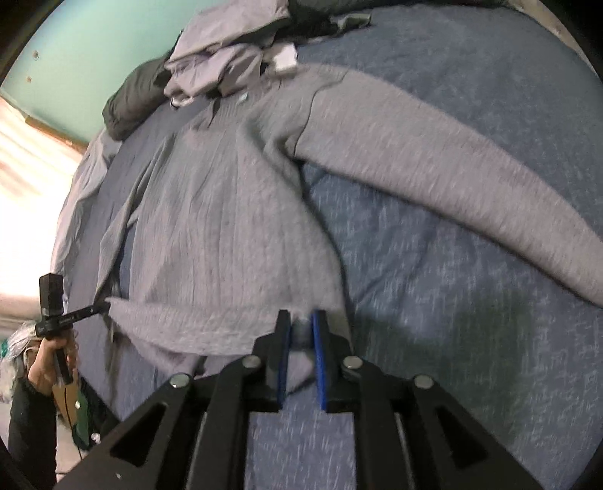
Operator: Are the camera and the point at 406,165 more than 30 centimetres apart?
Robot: nope
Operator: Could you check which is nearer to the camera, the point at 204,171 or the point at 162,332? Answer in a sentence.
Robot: The point at 162,332 is closer.
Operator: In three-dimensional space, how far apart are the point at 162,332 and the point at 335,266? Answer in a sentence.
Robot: They're about 18.5 centimetres apart.
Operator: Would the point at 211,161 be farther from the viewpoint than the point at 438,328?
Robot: yep
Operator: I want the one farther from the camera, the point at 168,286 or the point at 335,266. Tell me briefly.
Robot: The point at 168,286, I'd say.
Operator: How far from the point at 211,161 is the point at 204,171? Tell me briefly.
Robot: 2.0 centimetres or so.
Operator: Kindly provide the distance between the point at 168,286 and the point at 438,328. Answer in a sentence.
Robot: I'd say 31.8 centimetres.
